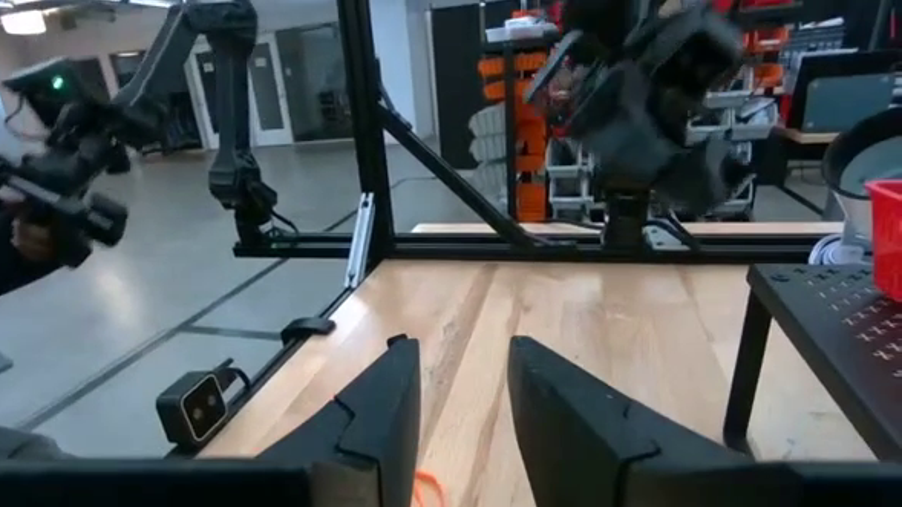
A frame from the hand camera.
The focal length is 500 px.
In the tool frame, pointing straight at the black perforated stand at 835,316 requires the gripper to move down.
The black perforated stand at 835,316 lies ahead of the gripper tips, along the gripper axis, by 13 cm.
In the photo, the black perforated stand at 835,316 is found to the right of the gripper.
